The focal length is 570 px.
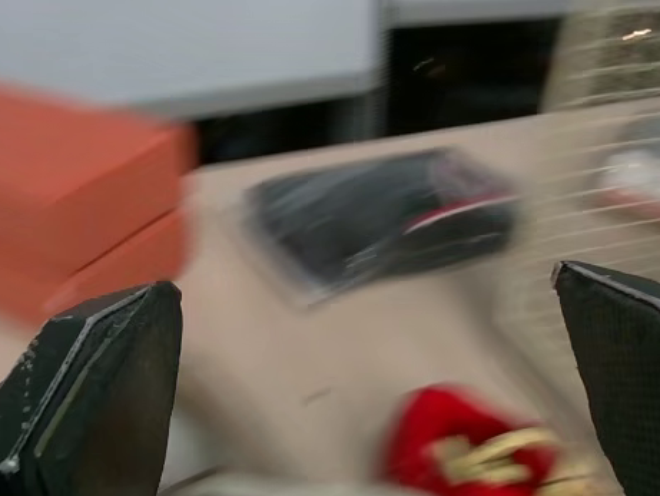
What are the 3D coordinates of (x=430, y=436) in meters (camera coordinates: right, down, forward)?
(0.044, 0.083, 0.248)

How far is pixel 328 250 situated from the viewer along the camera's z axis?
37.8cm

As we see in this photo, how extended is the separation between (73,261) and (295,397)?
145 mm

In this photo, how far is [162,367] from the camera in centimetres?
8.6

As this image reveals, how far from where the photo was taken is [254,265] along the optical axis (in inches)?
14.91

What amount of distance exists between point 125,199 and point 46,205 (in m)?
0.039

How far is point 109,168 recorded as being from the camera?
28.6cm

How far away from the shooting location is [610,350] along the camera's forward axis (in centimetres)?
8.4

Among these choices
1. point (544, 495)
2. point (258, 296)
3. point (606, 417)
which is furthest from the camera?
point (258, 296)

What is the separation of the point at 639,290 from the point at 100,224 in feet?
0.896

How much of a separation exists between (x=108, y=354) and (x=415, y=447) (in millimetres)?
202

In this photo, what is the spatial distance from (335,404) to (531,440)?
0.092m

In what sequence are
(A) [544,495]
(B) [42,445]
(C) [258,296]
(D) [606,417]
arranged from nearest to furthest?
(B) [42,445] → (D) [606,417] → (A) [544,495] → (C) [258,296]

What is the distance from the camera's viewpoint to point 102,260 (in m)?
0.306

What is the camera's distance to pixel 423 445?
24.5 centimetres

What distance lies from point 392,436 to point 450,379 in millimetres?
54

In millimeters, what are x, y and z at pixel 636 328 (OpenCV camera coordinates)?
(42, 11, 77)

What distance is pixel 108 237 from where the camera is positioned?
0.302 m

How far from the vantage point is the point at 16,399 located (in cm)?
5.9

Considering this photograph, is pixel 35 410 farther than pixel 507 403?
No

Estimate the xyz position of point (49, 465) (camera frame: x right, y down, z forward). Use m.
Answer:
(-0.028, 0.022, 0.055)

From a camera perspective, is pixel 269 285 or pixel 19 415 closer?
pixel 19 415
